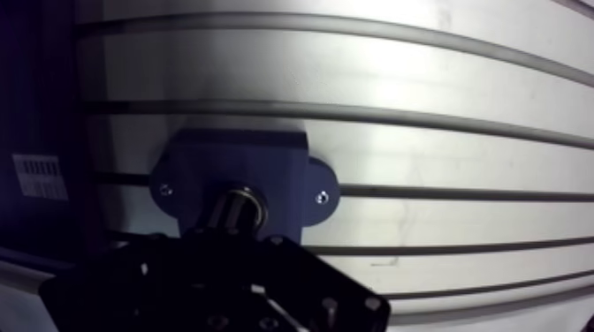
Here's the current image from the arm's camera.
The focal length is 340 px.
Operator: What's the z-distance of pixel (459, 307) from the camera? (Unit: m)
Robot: It's about 0.272 m away.
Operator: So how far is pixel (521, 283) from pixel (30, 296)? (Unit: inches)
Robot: My estimate is 19.5 in.
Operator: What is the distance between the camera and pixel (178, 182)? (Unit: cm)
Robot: Looks like 18.0 cm.
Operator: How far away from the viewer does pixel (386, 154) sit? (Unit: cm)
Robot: The camera is 20.1 cm from pixel (386, 154).
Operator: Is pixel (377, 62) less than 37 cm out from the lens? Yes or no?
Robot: yes
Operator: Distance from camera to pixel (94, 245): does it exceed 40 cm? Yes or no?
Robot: no
